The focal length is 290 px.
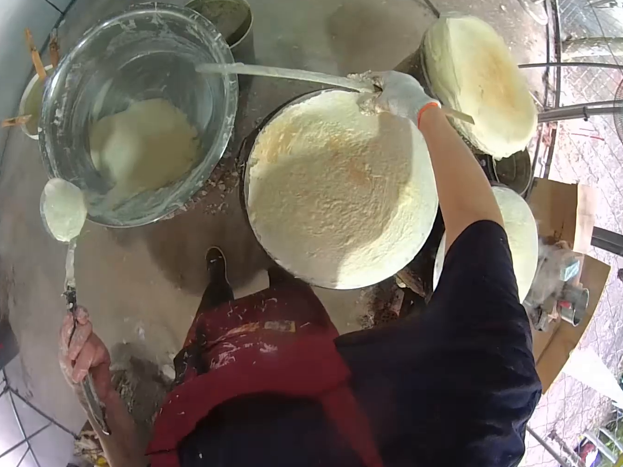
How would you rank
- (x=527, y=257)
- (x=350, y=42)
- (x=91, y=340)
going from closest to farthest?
(x=91, y=340) → (x=527, y=257) → (x=350, y=42)

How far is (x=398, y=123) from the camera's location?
1.697ft

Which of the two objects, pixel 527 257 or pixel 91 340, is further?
pixel 527 257

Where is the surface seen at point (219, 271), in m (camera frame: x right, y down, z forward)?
(-0.387, 0.158, 1.156)

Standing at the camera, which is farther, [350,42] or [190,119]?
[350,42]

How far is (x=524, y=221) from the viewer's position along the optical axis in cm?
59.9

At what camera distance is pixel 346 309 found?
1475mm

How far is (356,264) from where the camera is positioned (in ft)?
1.817

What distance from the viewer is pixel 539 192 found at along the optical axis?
145.0cm

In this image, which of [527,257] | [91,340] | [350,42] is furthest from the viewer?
[350,42]

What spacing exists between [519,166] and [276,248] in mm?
1268

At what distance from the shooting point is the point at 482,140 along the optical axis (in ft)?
1.844

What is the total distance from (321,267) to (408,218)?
0.202 metres

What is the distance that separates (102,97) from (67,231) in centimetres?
57.1

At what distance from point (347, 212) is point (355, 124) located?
169 mm

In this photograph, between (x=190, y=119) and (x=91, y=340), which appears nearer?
(x=91, y=340)

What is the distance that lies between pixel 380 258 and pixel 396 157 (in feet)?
0.666

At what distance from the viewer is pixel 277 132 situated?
48.6 centimetres

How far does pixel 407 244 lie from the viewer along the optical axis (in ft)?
1.871

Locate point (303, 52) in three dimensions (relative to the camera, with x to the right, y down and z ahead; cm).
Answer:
(-2.7, -84.3, 113.6)

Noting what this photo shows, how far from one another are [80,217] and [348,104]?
0.478 m

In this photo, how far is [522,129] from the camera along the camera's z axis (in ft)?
1.962

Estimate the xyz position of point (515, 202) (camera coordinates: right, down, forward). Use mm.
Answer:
(516, -89, 583)
